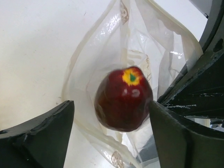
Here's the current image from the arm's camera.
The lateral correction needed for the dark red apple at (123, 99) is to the right.
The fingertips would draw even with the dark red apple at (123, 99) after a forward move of 0.2 in.
